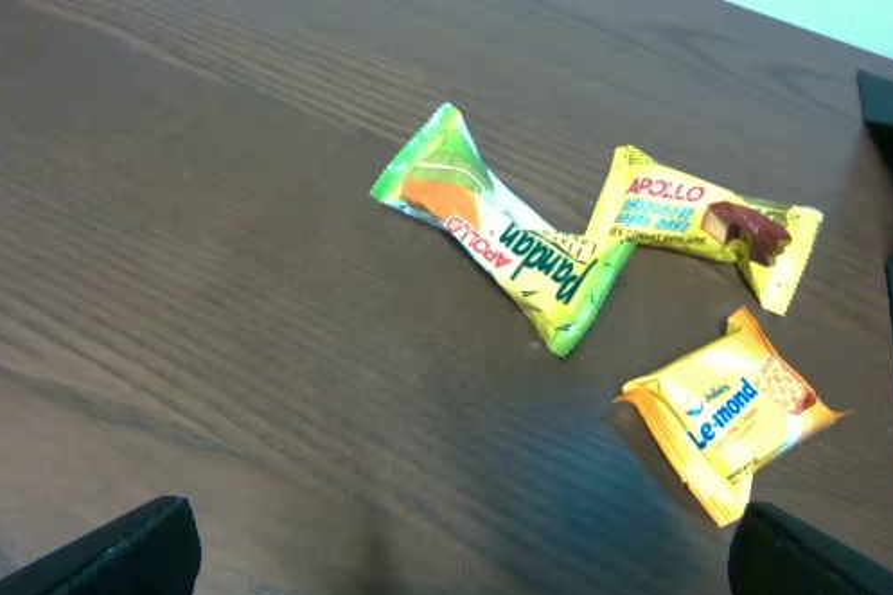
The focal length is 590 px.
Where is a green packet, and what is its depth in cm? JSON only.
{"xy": [554, 268], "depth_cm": 24.0}
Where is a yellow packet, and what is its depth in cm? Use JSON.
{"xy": [730, 407], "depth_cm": 21.8}
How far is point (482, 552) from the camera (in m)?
0.198
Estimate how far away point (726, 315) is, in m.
0.282
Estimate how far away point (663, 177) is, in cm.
28.2
